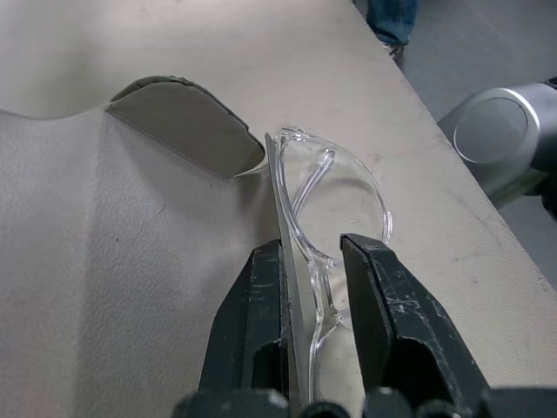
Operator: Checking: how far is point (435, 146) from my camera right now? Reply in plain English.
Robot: Point (435, 146) lies at roughly 16.3 cm from the camera.
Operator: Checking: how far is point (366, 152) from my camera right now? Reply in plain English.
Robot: Point (366, 152) lies at roughly 16.5 cm from the camera.
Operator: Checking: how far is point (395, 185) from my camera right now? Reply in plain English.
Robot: Point (395, 185) lies at roughly 15.6 cm from the camera.
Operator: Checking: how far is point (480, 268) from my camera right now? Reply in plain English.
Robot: Point (480, 268) lies at roughly 13.5 cm from the camera.
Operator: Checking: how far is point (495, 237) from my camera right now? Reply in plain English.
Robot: Point (495, 237) lies at roughly 14.1 cm from the camera.
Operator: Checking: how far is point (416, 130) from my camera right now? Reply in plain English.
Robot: Point (416, 130) lies at roughly 16.9 cm from the camera.
